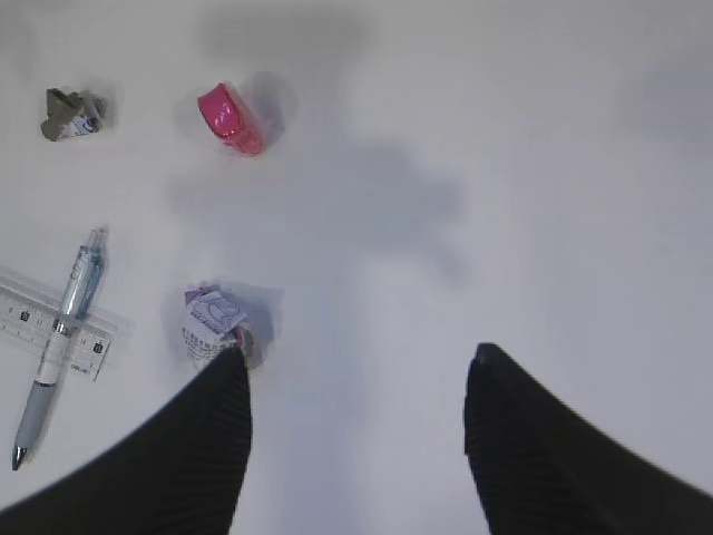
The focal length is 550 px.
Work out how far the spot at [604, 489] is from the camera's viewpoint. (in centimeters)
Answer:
6.7 centimeters
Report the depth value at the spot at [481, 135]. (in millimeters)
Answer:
312 millimeters
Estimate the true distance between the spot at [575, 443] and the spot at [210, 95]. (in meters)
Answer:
0.272 meters
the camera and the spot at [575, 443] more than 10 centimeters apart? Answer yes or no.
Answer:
No
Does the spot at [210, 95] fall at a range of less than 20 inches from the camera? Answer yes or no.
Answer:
Yes
